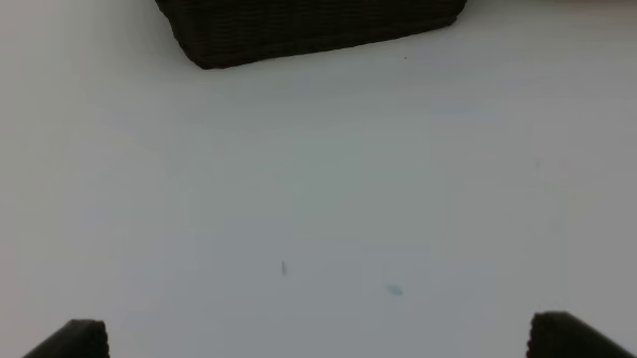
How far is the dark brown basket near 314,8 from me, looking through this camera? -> Looking through the camera, the dark brown basket near 314,8 is about 49.0 cm away.
